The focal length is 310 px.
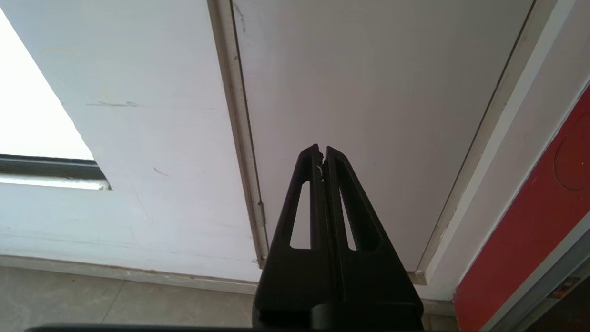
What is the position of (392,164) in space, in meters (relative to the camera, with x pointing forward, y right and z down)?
(0.755, 0.237, -0.005)

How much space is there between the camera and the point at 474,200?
2.478 feet

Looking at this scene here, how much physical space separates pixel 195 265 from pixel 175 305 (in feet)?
0.656

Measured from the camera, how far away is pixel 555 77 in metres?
0.541

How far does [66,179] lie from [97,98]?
400 mm

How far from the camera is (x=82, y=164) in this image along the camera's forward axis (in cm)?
95.0

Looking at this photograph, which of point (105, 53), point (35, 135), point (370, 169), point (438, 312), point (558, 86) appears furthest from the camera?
point (438, 312)

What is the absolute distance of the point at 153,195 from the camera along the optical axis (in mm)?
904

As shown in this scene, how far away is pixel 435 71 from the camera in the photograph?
0.593m

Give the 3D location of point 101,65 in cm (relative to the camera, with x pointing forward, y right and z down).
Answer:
(64.5, -40.1, -20.8)

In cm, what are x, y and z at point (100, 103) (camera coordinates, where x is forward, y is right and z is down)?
(70.7, -44.2, -14.3)

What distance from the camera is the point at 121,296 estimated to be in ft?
4.028

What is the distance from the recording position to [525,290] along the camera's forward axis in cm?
65.8

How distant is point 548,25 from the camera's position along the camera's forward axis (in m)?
0.512

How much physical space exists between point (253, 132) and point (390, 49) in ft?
1.151

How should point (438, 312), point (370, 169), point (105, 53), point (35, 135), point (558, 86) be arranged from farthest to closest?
point (438, 312)
point (35, 135)
point (370, 169)
point (105, 53)
point (558, 86)

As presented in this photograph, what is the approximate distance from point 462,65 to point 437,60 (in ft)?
0.157

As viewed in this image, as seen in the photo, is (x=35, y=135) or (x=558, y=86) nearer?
(x=558, y=86)

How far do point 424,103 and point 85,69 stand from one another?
0.714 metres

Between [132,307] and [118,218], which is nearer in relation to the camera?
[118,218]

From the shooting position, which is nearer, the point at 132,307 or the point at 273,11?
the point at 273,11

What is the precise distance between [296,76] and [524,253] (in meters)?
0.622

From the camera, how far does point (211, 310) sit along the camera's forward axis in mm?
1175
